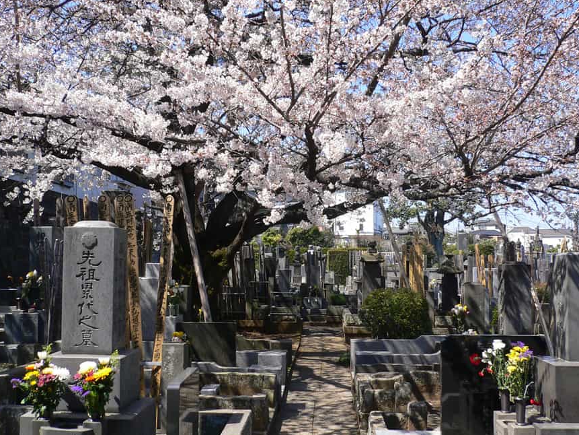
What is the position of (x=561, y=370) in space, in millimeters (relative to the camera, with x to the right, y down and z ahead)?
(2344, 1310, 5022)

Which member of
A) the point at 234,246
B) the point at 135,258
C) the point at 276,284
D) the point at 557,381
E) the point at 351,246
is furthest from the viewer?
the point at 351,246

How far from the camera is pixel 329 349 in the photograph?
13965 millimetres

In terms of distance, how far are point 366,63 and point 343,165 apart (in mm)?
1784

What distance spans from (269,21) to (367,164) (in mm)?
3694

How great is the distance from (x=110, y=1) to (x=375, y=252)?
29.5 feet

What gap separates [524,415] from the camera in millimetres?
5109

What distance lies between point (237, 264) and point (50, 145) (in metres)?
8.66

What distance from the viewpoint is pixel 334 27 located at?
23.9 feet

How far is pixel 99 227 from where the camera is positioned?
17.6 feet

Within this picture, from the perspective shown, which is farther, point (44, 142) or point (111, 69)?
point (111, 69)

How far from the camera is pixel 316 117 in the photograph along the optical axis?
24.2ft

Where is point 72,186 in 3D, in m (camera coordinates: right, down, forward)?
(-9.01, -1.27, 24.38)

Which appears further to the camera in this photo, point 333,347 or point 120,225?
point 333,347

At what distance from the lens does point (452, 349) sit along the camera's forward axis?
6.15m

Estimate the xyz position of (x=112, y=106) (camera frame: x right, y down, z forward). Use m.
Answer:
(-2.84, -1.79, 9.39)

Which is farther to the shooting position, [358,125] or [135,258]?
[358,125]

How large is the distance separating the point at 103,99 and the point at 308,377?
6.05 metres

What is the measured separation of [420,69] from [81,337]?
7.77m

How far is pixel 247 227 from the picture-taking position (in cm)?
1165

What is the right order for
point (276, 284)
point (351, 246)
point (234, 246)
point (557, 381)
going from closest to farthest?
point (557, 381)
point (234, 246)
point (276, 284)
point (351, 246)

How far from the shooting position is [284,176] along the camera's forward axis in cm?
843

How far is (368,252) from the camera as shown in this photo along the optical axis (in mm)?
15718
